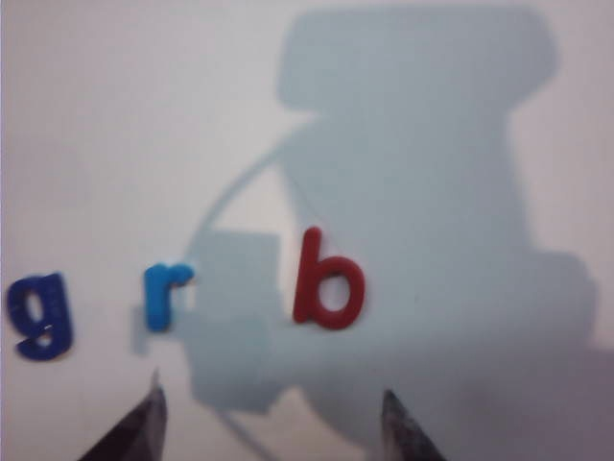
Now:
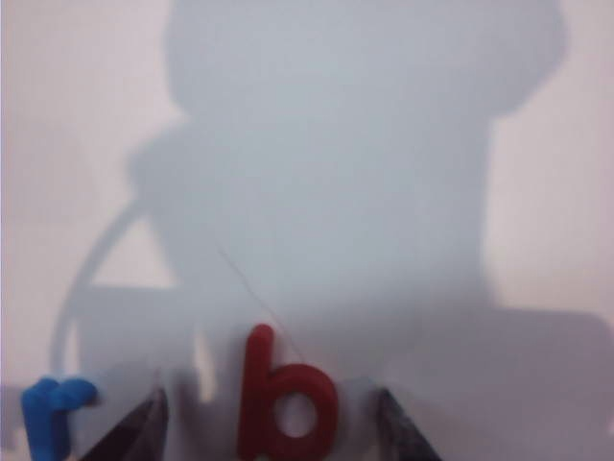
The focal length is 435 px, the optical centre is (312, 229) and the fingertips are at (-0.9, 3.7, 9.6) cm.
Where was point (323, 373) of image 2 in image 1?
[355, 263]
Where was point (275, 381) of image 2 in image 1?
[321, 265]
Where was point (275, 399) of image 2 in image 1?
[321, 279]
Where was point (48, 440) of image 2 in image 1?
[160, 304]
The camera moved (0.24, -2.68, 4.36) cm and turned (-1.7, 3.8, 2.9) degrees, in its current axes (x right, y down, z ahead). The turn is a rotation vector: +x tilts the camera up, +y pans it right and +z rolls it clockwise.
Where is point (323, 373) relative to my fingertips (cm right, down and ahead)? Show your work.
In image 1: (355, 263)
Lens distortion: small
Corrected for the turn = (355, 263) rotated by (1.7, -3.8, -2.9) degrees = (327, 248)
Parallax in y = 248 - 373 = -125 px
Pixels from centre = 248 - 229 = 19 px
Depth = (focal length × move down - pixels from centre × move ahead) / parallax = (435 × (-2.68) - 19 × 4.36) / (-125) = (-1165.8 - 82.84) / (-125) = -1248.64 / (-125) = 10.0 cm
Right of the camera = (x - centre x) × depth / focal length = (323 - 312) × 10.0 / 435 = 0.3 cm
Down from the camera = (y - centre y) × depth / focal length = (373 - 229) × 10.0 / 435 = 3.3 cm
From the fingertips = (right, down, depth) - fingertips = (0.3, 3.3, 10.0) - (-0.9, 3.7, 9.6) = (1.2, -0.4, 0.4) cm
Would closing now pinch that exact spot? maybe
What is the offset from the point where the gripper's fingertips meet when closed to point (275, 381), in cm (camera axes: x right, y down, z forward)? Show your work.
In image 1: (321, 265)
Lens distortion: small
Corrected for the turn = (321, 265) rotated by (1.7, -3.8, -2.9) degrees = (294, 252)
Parallax in y = 252 - 381 = -129 px
Pixels from centre = 252 - 229 = 23 px
Depth = (focal length × move down - pixels from centre × move ahead) / parallax = (435 × (-2.68) - 23 × 4.36) / (-129) = (-1165.8 - 100.28) / (-129) = -1266.08 / (-129) = 9.8 cm
Right of the camera = (x - centre x) × depth / focal length = (275 - 312) × 9.8 / 435 = -0.8 cm
Down from the camera = (y - centre y) × depth / focal length = (381 - 229) × 9.8 / 435 = 3.4 cm
From the fingertips = (right, down, depth) - fingertips = (-0.8, 3.4, 9.8) - (-0.9, 3.7, 9.6) = (0.1, -0.3, 0.2) cm
Would closing now pinch that exact spot? yes
